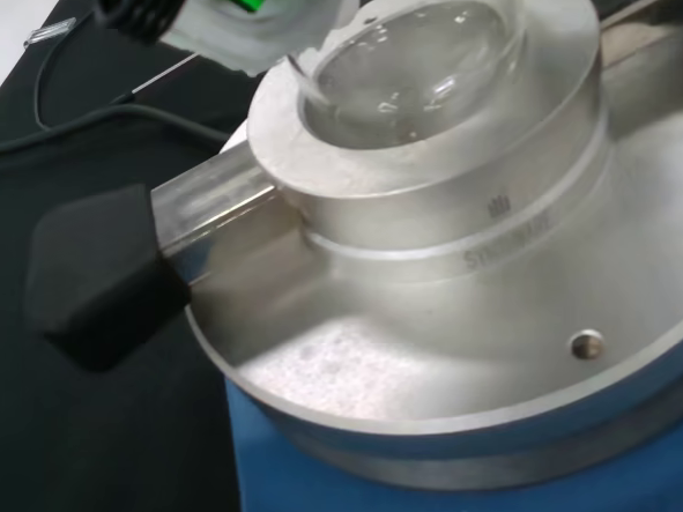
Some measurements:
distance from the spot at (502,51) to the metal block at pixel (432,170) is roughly 3.6 cm
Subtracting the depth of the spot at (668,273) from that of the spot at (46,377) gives 17.2 cm.
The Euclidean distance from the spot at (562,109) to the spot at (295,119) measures 5.7 cm.
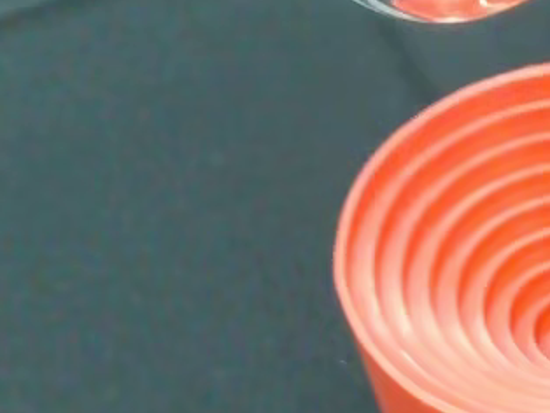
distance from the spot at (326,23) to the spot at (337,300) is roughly 11.7 cm
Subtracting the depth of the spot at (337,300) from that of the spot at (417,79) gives 4.9 cm.
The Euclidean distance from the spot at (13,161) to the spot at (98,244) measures 5.5 cm.
